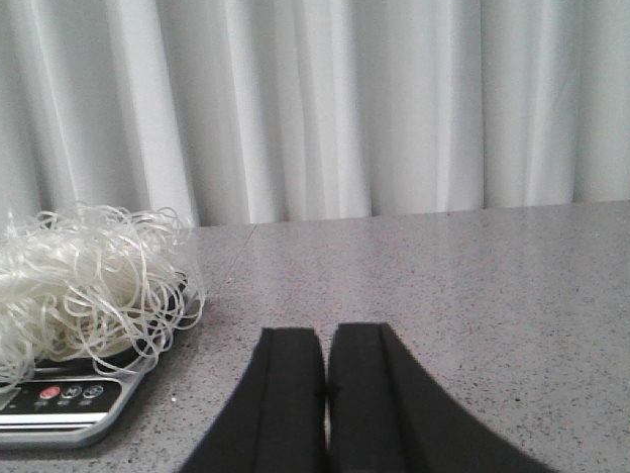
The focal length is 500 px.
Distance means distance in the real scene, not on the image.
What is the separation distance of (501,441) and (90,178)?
0.773 metres

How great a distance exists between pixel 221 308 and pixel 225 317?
0.069 feet

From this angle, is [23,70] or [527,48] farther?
[23,70]

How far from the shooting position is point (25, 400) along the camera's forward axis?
0.330m

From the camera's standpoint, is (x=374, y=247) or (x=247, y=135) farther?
(x=247, y=135)

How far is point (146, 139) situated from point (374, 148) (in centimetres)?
33.4

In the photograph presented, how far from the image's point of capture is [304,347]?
0.097 m

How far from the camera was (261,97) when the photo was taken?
0.698m

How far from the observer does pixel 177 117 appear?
0.707m

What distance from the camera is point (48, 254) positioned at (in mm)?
355

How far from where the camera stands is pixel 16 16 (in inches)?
26.88

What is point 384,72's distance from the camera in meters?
0.694

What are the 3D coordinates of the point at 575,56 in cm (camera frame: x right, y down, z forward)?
(34.3, -23.7, 65.6)

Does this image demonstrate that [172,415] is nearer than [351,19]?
Yes

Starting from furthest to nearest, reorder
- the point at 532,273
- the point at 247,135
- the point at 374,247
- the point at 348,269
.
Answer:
the point at 247,135, the point at 374,247, the point at 348,269, the point at 532,273

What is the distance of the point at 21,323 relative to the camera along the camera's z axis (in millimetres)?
338

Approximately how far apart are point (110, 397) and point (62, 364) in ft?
0.173

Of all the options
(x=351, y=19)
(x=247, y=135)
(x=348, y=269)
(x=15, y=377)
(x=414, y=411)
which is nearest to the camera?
(x=414, y=411)

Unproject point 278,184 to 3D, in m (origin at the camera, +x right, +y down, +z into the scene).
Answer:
(-0.056, -0.079, 0.749)

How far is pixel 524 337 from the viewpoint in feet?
1.286

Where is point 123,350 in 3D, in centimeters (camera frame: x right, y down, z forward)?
(-13.6, 8.1, 35.7)

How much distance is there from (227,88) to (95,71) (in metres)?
0.190
